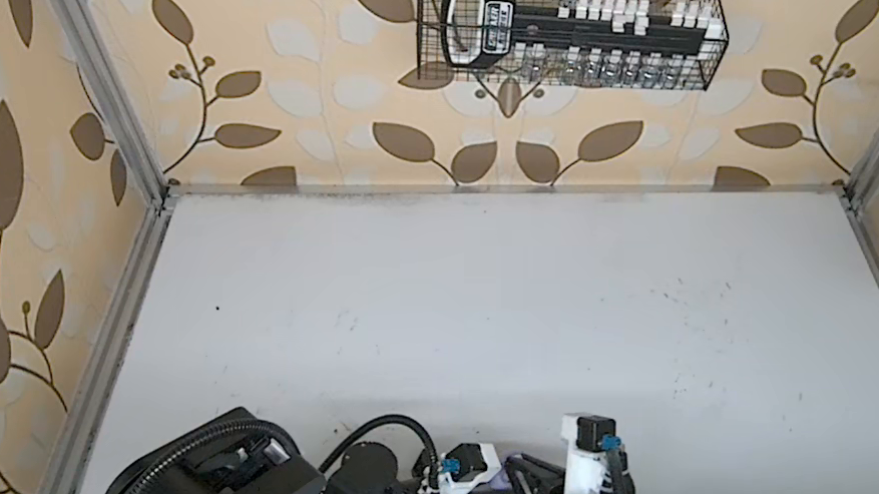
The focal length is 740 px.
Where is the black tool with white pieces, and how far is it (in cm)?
(484, 21), 84.7 cm
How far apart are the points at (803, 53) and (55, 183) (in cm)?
105.6
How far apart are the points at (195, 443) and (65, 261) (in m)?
0.602
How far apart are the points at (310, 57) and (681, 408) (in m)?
0.713
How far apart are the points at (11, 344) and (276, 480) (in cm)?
55.8
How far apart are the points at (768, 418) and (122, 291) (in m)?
0.967
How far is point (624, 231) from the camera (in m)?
1.193
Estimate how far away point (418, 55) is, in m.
0.857
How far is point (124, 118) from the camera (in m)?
1.136
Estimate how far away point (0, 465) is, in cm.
87.1
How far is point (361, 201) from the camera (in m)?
1.220
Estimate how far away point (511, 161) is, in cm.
122.7
